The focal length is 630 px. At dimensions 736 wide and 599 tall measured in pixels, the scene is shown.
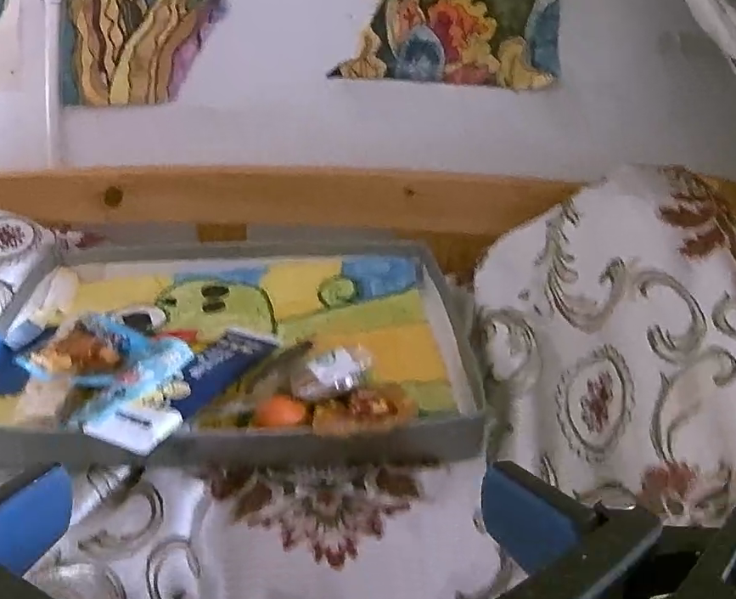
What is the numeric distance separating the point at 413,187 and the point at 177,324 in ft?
0.79

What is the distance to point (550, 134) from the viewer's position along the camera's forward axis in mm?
625

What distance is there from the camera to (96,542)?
11.14 inches

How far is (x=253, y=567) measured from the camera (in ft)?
0.97

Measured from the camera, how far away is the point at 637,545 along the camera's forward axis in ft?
0.25

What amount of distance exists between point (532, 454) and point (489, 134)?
373 mm

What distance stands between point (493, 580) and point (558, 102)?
0.48 m

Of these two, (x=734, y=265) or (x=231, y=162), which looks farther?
(x=231, y=162)

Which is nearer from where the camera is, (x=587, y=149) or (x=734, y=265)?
(x=734, y=265)

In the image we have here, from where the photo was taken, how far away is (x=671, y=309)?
1.182ft

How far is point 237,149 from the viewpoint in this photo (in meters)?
0.62

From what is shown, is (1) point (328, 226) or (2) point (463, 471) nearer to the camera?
(2) point (463, 471)

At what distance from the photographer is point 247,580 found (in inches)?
11.42

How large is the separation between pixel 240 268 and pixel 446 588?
352mm

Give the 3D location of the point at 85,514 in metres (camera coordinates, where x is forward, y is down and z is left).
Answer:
(0.322, 0.123, 0.158)

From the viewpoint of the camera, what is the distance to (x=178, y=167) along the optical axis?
566 millimetres

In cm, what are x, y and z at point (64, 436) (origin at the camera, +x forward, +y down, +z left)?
(33.7, 8.1, 17.7)

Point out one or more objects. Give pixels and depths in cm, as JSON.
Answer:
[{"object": "white wall", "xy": [296, 50], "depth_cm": 59.5}, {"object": "floral cloth", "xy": [652, 364], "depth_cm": 34.2}, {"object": "shallow grey tray", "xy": [449, 438], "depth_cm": 36.2}, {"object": "orange round sweet", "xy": [280, 410], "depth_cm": 35.8}, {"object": "wooden rail", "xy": [269, 195], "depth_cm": 57.1}]
